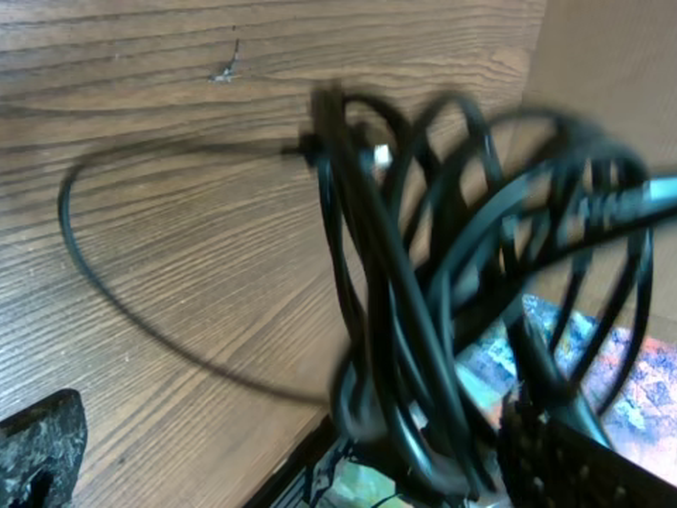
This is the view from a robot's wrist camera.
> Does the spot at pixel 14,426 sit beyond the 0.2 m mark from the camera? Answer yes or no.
No
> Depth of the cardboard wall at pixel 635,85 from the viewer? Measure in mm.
782 mm
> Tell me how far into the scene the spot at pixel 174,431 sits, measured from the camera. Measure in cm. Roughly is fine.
29 cm
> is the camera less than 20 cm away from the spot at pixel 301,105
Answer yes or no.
No
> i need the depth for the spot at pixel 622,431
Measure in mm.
1009 mm
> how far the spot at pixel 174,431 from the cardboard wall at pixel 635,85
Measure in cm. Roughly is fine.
86 cm
